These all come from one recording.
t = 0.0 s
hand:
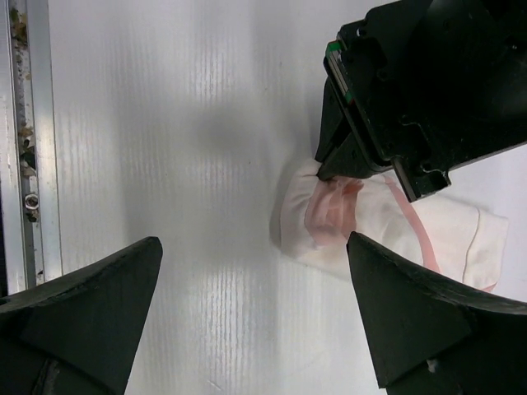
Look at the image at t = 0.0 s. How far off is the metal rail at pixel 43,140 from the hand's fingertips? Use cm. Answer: 13.5cm
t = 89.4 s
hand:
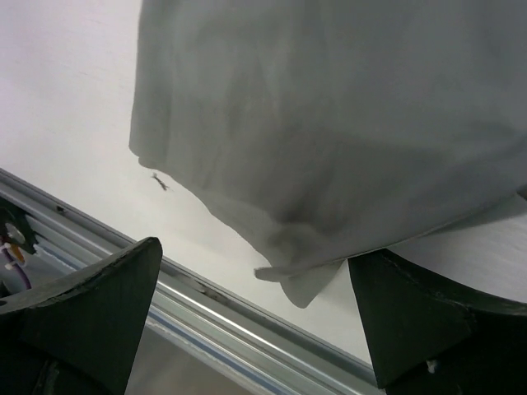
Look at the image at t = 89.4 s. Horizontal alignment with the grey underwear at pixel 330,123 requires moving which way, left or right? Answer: right
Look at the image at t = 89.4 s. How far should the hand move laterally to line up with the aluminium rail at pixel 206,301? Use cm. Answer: left: 3.9cm
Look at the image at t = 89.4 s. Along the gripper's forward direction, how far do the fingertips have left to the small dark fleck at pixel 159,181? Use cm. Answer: 5.7cm
